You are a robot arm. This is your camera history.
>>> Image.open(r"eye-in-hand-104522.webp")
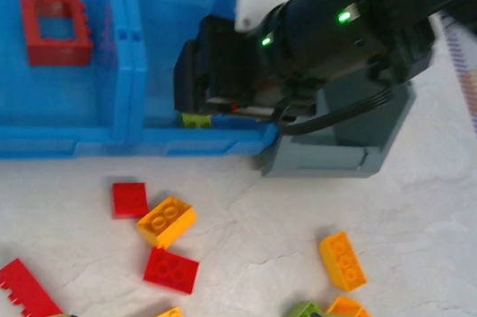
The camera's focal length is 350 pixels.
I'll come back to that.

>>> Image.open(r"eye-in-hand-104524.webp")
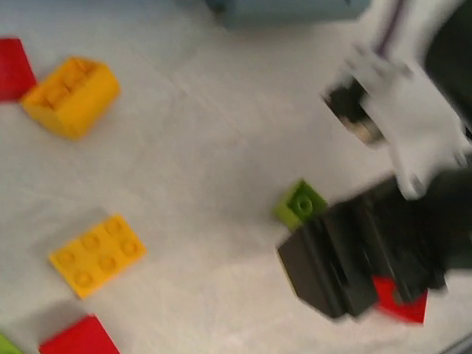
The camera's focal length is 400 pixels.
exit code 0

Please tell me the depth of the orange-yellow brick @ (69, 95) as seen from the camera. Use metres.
0.235

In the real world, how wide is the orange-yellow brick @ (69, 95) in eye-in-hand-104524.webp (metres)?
0.054

